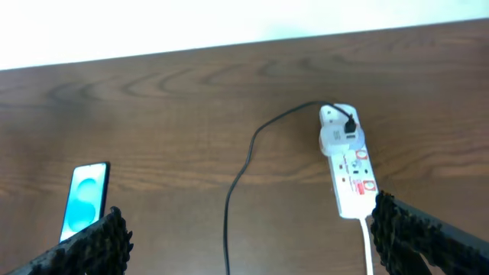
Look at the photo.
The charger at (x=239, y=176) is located 14.5 in from the end effector's fingertips.
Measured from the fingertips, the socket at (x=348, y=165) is 14.7 in away.
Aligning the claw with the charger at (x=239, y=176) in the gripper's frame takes 0.3 in to the left and 7.4 in down.
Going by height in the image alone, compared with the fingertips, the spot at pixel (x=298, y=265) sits lower.
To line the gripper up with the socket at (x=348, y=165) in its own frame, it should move 7.0 in to the right and 5.9 in down.
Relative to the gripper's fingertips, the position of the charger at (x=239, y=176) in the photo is higher.
